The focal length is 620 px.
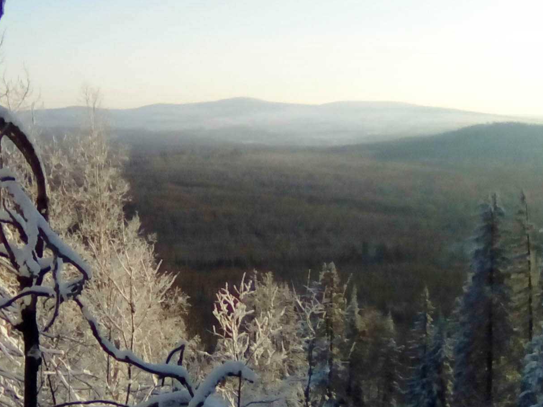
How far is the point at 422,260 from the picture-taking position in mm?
55409

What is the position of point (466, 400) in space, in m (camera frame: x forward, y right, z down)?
(28.33, 8.90, 9.07)

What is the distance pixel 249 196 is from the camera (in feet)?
222

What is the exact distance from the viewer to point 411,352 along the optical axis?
36422 mm

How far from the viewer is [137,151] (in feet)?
213

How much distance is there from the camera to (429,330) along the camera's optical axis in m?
32.4

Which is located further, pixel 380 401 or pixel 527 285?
pixel 380 401

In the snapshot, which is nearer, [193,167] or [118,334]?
[118,334]

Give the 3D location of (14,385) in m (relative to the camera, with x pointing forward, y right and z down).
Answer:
(8.63, -3.75, 2.65)

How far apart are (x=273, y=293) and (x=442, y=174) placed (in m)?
49.1

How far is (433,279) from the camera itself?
5220 cm

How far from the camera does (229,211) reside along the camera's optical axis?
57777 mm

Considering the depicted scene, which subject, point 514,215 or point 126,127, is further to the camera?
point 126,127

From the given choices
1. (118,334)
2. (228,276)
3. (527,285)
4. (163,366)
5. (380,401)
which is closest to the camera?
(163,366)

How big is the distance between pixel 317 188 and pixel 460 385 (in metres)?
46.4

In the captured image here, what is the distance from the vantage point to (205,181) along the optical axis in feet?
213

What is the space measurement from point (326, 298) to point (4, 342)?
2295 cm

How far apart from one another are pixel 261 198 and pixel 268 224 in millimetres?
8976

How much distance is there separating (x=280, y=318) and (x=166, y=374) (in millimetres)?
23641

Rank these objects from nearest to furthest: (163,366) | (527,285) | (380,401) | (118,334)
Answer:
(163,366)
(118,334)
(527,285)
(380,401)

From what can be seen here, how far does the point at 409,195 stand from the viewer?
67.0 m

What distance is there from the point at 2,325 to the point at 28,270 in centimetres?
1012

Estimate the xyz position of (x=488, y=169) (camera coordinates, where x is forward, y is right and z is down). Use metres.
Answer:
(65.62, 22.30, -3.42)
